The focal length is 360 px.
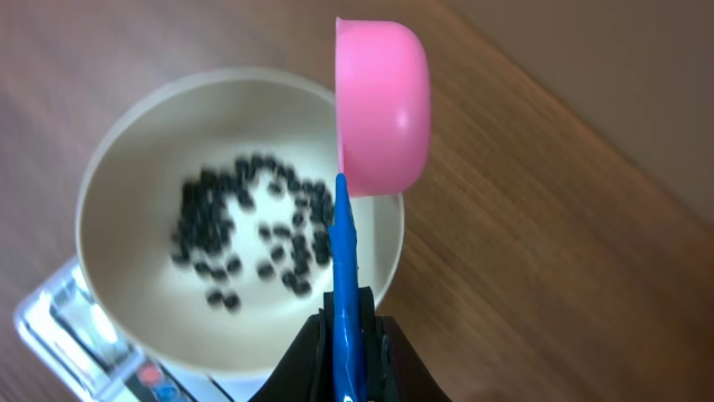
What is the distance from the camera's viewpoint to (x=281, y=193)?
0.260 m

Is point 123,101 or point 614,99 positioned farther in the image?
point 614,99

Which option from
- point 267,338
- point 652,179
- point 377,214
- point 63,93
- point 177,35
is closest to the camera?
point 267,338

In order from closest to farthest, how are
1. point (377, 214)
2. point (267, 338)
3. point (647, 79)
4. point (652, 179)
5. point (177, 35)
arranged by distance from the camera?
point (267, 338) → point (377, 214) → point (177, 35) → point (652, 179) → point (647, 79)

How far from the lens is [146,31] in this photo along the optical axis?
0.327 meters

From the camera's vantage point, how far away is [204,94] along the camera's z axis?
0.214 meters

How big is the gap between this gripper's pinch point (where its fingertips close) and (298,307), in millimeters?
152

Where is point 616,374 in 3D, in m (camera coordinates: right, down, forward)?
(0.226, 0.149, 0.307)

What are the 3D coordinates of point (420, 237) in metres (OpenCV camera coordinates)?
(0.058, 0.032, 0.313)

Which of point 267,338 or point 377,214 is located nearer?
point 267,338

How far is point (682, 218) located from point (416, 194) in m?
0.286

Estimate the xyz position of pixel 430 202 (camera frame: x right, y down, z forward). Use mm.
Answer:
(69, 2, 325)

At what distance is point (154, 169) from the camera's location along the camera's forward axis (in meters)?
0.221

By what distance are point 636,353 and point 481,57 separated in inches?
12.50

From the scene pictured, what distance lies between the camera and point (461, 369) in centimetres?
28.6

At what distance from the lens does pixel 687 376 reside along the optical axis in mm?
318

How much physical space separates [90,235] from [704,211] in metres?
0.534

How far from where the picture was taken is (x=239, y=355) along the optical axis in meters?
0.187

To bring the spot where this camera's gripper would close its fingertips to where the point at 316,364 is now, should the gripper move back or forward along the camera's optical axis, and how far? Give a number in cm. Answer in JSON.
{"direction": "back", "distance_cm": 2.6}

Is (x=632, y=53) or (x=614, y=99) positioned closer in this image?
(x=614, y=99)

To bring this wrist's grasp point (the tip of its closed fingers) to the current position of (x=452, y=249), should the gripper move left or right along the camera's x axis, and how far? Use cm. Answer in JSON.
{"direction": "right", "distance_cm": 8.7}

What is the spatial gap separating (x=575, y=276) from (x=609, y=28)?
31.4 cm

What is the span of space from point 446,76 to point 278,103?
210mm

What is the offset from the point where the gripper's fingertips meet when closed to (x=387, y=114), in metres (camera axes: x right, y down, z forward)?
(0.012, -0.065, 0.030)

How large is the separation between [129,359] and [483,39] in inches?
17.03

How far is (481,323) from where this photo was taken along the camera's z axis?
0.300m

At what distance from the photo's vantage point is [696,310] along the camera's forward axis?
0.339 m
